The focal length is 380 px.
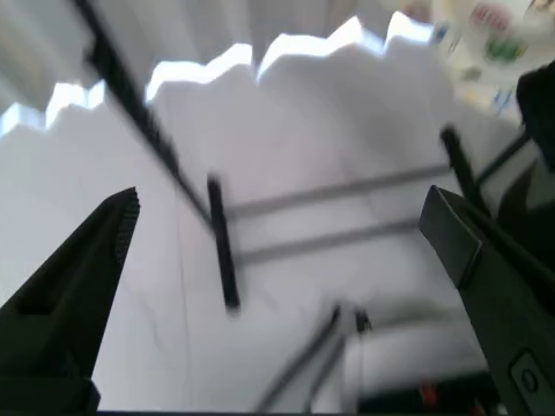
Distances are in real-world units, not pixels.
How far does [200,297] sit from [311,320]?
0.299 metres

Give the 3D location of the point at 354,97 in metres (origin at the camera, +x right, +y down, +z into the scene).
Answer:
(0.239, -0.345, 1.195)

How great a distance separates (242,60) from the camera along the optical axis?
123.7 cm

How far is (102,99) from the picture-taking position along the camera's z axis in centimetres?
118.6

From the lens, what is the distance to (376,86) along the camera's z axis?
120.7cm

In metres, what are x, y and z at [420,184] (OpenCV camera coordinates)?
(0.407, -0.067, 1.104)

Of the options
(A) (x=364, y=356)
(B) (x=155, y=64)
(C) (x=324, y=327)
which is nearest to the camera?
(A) (x=364, y=356)

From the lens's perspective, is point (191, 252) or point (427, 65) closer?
point (191, 252)

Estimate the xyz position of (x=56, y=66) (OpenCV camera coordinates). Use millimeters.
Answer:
(-664, -426, 1074)

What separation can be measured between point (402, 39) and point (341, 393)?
3.614 ft

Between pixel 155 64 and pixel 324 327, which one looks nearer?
pixel 324 327

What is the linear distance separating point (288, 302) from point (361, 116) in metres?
0.607

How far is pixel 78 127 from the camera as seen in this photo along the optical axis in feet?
3.804

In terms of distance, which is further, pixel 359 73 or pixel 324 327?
pixel 359 73

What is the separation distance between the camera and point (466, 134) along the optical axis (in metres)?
1.155

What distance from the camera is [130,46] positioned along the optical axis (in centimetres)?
108.8

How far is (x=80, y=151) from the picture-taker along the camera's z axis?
3.722 feet

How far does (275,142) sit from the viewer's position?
114.8 centimetres

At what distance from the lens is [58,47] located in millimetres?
1013

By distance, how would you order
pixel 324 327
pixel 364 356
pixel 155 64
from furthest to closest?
pixel 155 64
pixel 324 327
pixel 364 356

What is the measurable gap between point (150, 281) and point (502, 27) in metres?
0.924

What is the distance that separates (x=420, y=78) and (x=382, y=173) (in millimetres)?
361

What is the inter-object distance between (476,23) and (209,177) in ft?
2.590
